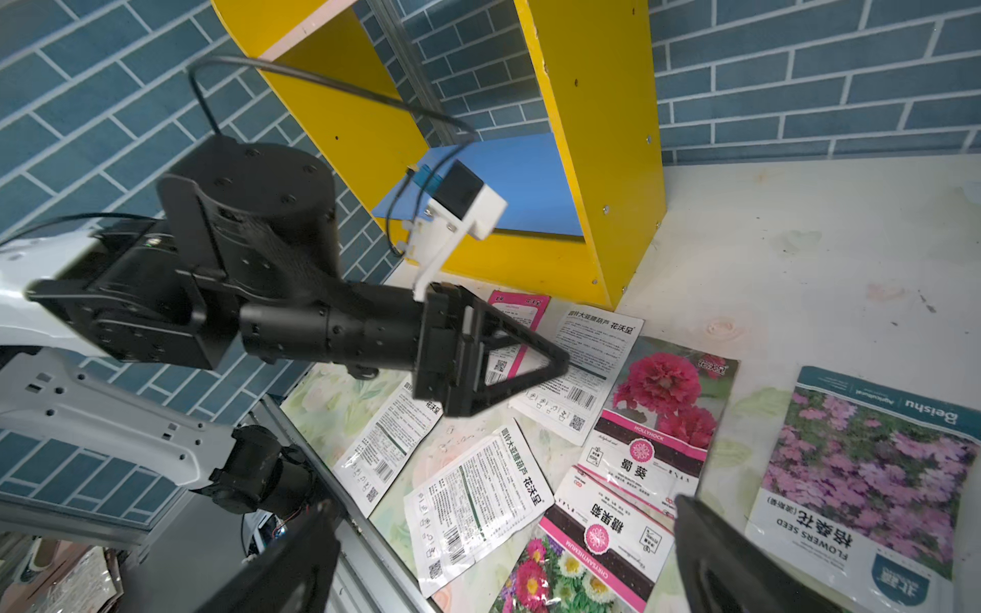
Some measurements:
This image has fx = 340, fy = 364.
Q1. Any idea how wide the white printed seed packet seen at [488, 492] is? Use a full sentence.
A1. The span of the white printed seed packet seen at [488, 492] from edge to edge is 4.5 inches.

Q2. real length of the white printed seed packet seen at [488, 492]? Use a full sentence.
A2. Measured end to end, the white printed seed packet seen at [488, 492] is approximately 6.9 inches.

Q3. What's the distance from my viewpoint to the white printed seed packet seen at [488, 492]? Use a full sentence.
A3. The white printed seed packet seen at [488, 492] has a depth from the camera of 16.1 inches.

